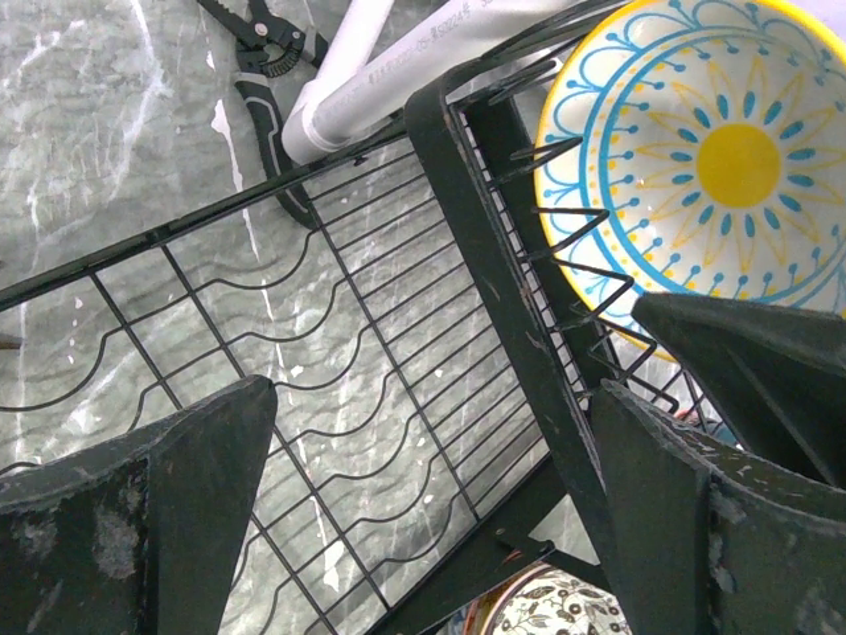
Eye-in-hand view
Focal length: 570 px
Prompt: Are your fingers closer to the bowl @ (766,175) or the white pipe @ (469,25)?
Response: bowl

